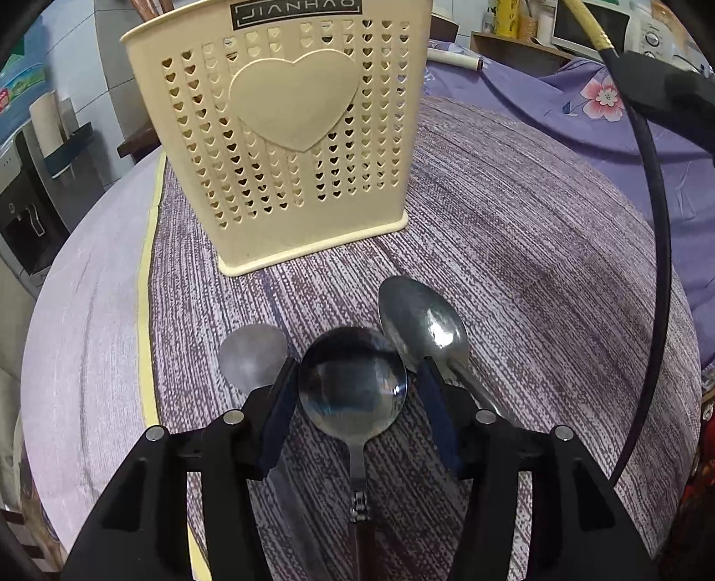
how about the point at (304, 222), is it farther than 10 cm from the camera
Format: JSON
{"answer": true}
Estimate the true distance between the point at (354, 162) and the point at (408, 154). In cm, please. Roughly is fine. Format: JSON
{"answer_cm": 3}
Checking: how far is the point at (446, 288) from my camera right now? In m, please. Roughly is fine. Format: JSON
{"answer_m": 0.16}
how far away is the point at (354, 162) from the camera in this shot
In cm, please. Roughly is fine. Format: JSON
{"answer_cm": 14}
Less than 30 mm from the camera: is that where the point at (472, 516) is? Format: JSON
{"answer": false}
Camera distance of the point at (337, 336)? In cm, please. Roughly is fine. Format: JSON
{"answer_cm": 11}
